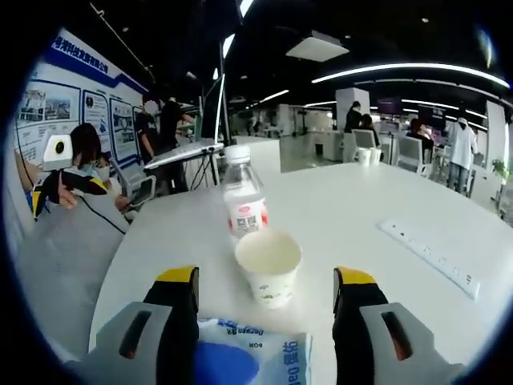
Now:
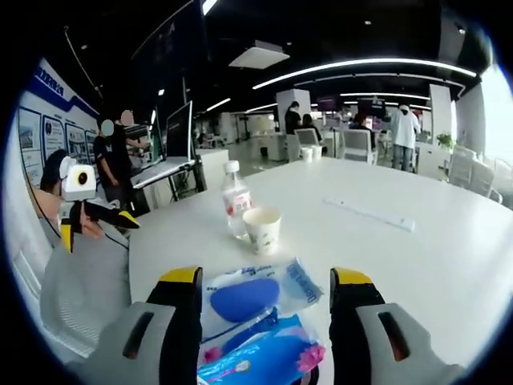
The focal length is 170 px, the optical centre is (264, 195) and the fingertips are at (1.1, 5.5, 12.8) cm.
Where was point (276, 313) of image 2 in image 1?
out of view
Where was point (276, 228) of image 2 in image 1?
[289, 279]
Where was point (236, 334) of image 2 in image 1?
out of view
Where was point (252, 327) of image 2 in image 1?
out of view
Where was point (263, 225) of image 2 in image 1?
[263, 275]
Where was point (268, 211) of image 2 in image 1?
[277, 249]
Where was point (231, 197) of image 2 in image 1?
[231, 205]
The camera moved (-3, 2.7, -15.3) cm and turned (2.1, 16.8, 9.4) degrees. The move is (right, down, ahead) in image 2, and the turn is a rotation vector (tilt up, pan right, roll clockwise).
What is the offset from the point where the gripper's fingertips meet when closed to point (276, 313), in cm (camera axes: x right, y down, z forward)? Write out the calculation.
In image 1: out of view, so can't triangulate
Estimated depth ~ 17.7 cm
Right of the camera ~ 1.5 cm
Down from the camera ~ 14.9 cm
From the fingertips = (right, down, depth) - fingertips = (1.5, 14.9, 17.7) - (1.1, 5.5, 12.8) = (0.4, 9.4, 4.9) cm
Between the fingers? no
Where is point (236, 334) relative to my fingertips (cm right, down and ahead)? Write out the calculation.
In image 1: out of view, so can't triangulate
Estimated depth ~ 15.8 cm
Right of the camera ~ -3.5 cm
Down from the camera ~ 17.5 cm
From the fingertips = (right, down, depth) - fingertips = (-3.5, 17.5, 15.8) - (1.1, 5.5, 12.8) = (-4.6, 12.0, 3.0) cm
Between the fingers? no
